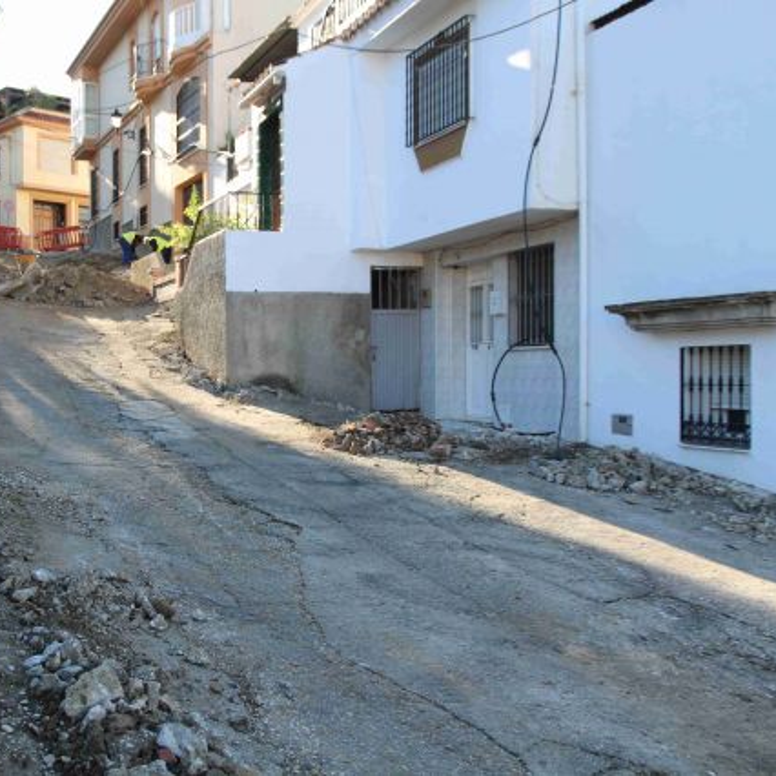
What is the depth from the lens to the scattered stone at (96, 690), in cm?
367.6
